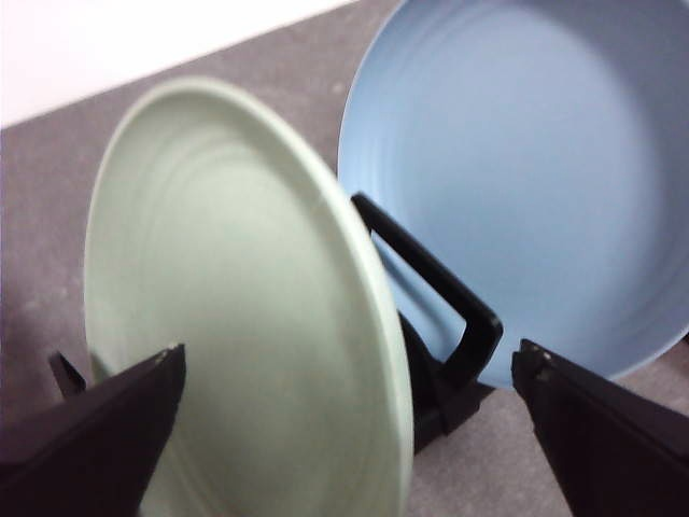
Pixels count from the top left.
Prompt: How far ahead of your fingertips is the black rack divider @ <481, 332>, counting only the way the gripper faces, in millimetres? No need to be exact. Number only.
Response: 81

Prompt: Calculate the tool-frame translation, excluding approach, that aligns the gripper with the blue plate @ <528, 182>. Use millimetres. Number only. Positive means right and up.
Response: [85, 24]

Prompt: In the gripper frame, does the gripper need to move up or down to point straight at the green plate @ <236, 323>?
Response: down

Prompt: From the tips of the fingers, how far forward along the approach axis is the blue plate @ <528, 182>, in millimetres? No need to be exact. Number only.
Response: 119

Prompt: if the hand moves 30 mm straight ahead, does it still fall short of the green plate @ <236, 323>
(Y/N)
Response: Y

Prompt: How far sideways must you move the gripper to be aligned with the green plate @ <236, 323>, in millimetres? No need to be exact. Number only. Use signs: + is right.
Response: -46

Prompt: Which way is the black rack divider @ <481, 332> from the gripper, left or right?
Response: right

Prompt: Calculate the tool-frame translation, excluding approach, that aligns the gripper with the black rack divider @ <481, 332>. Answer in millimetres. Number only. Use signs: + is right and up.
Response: [59, -37]

